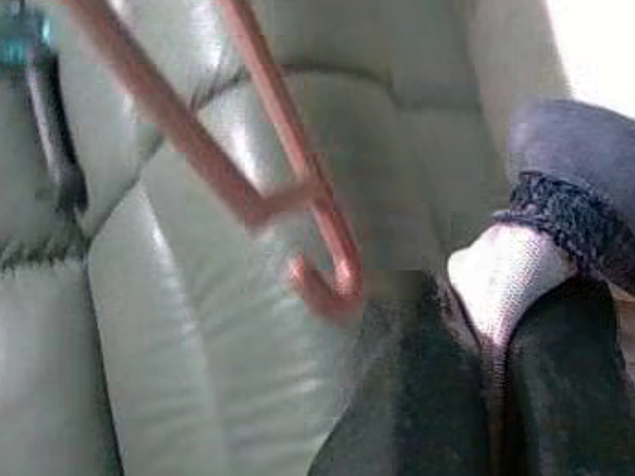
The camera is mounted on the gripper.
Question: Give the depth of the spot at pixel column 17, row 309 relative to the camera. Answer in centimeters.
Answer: 104.2 cm

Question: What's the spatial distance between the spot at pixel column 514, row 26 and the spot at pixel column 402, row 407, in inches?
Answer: 38.0 in

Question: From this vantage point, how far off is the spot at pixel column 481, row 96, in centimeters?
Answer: 100.2 cm

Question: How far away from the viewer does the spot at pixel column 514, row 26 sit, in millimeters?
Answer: 951 mm

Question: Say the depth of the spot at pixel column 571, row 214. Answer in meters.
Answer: 0.076 m

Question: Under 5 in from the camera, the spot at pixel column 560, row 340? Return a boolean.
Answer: True

